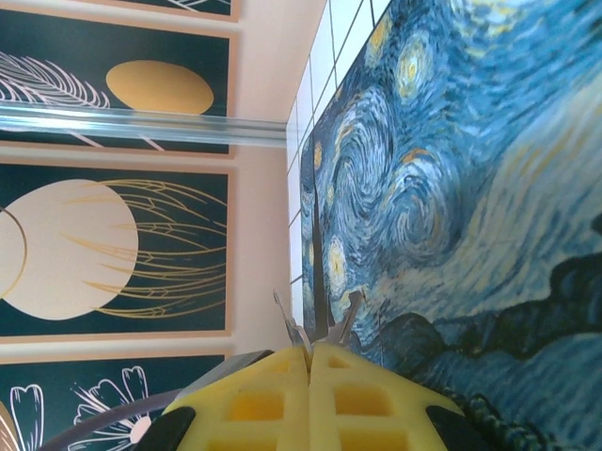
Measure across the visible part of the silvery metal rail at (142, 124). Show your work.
Actual span ≈ 4.7 cm
Endpoints: (142, 136), (143, 112)
Span in the image = √((143 − 142)² + (136 − 112)²) = 24 px
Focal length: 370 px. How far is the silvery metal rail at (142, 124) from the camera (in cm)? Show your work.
Depth = focal length × actual span ÷ span in the image = 370 × 4.7 ÷ 24 = 72.5 cm
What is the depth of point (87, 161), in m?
0.703
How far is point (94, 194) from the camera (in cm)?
69.1
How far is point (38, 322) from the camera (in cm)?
62.0
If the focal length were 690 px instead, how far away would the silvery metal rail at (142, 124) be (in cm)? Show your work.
Depth = focal length × actual span ÷ span in the image = 690 × 4.7 ÷ 24 = 135.1 cm
